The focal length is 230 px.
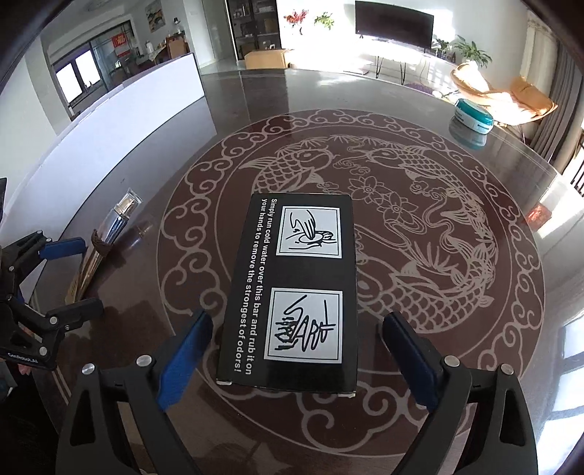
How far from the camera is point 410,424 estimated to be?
8.5cm

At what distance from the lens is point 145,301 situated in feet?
0.440

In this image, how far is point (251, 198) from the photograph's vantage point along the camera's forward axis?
0.126m

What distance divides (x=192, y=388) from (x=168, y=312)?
0.054 meters

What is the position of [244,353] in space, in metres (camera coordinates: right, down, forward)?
(-0.022, 0.043, 0.085)

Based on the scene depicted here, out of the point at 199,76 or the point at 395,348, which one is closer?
the point at 395,348

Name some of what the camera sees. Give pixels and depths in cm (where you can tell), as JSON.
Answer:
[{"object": "tube", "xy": [109, 234], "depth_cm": 14.8}, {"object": "black box", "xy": [295, 292], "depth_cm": 9.6}, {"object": "round dark table", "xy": [456, 329], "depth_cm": 10.9}, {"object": "teal-and-white round tub", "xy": [473, 115]}]

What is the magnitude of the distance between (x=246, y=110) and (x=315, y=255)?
0.275 metres

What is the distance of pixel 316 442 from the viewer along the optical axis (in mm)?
86

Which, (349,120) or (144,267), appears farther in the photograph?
(349,120)

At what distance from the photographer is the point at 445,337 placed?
10.8cm

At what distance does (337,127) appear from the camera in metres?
0.225

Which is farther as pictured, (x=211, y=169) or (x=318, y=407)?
(x=211, y=169)

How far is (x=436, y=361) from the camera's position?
0.067 m

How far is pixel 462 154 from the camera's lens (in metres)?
0.199

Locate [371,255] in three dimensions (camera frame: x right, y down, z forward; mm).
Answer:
(49, 3, 141)

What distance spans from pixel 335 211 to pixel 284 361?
78 millimetres

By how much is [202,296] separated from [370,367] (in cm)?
11.1
